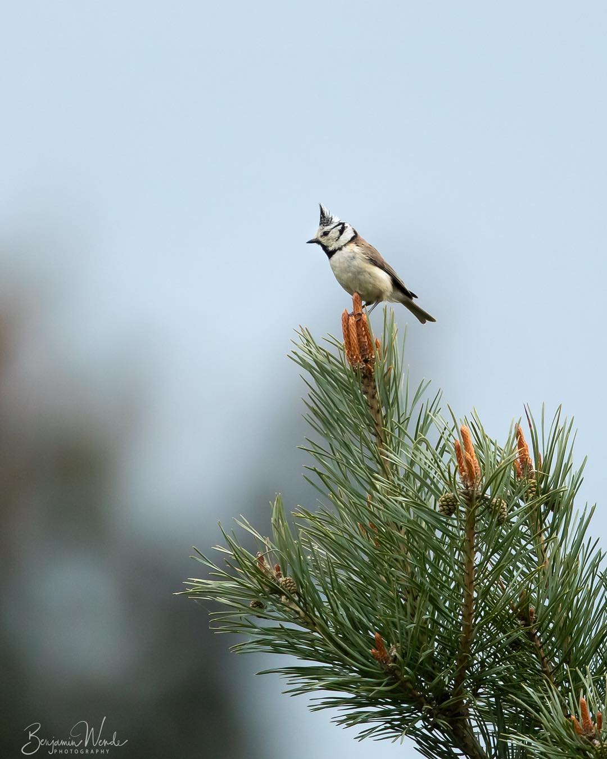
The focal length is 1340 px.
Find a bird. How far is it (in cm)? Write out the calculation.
Position in the image: (362, 266)
Opposite edges: (318, 224), (425, 322)
Size in pixels = sqrt((425 - 318)**2 + (322 - 224)**2) = 145 px
Actual size ~ 10.3 cm
Depth = focal length * actual size / size in pixels = 1340 * 10.3 / 145 = 95.2 cm
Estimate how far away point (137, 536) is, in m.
1.059
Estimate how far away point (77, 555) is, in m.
1.046
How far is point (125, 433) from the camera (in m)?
1.162
